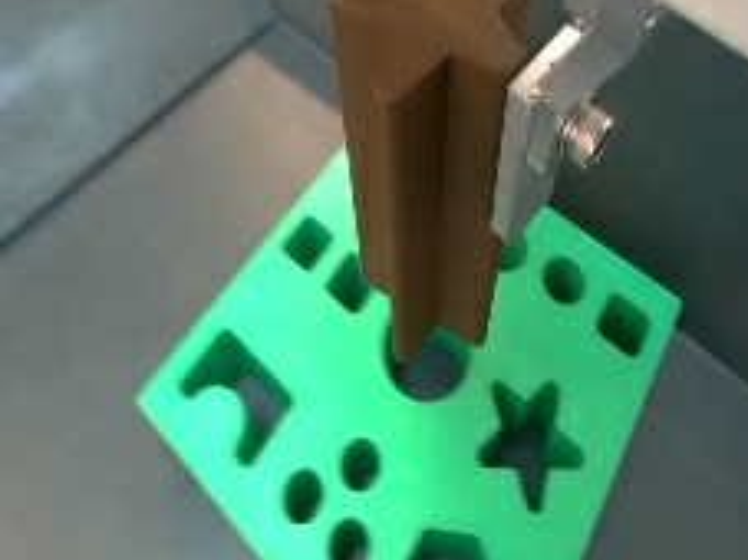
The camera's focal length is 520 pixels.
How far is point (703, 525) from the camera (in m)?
0.30
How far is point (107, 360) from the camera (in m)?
0.36
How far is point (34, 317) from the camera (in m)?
0.37
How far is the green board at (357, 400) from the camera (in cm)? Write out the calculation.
Actual size ≈ 24.4 cm
Endpoints: (189, 334), (606, 500)
Size in the image = √((606 − 189)² + (500 − 334)²) = 449 px
Distance = focal length × actual size ÷ size in the image = 520 × 24.4 ÷ 449 = 28.3 cm
